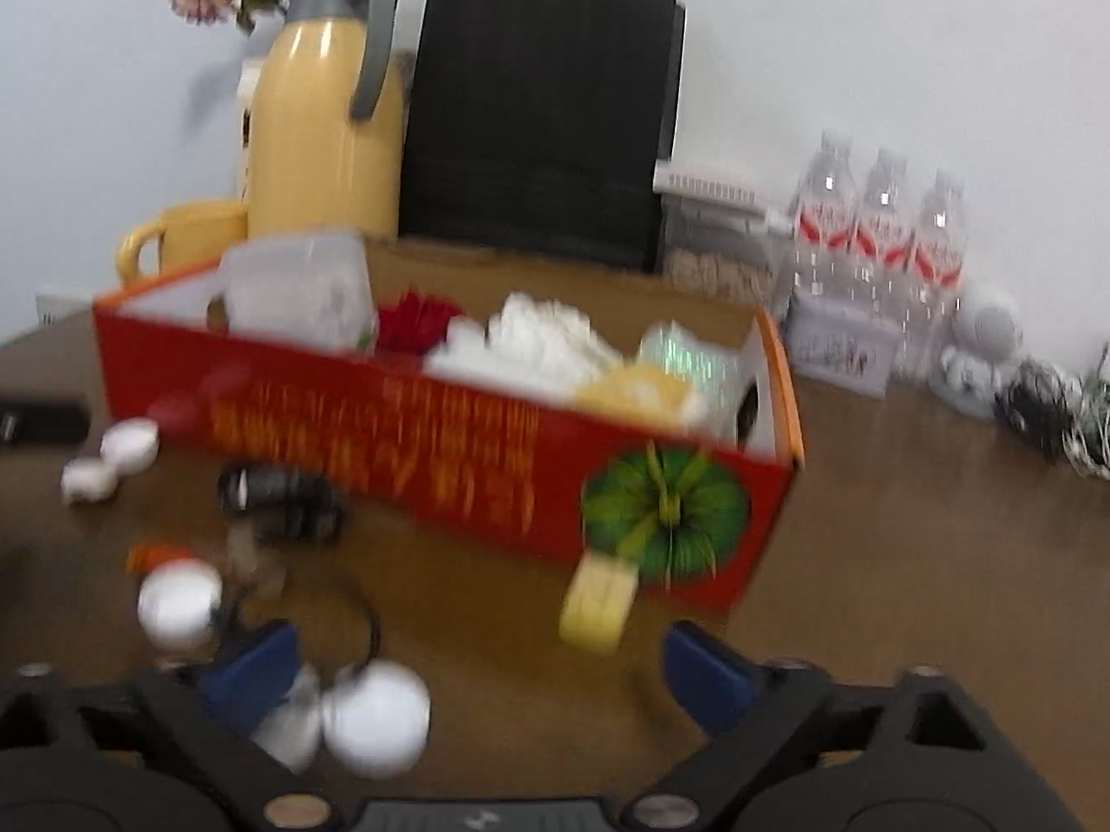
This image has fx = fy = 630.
1. Check whether the width of the yellow block is under 0.04 meters.
yes
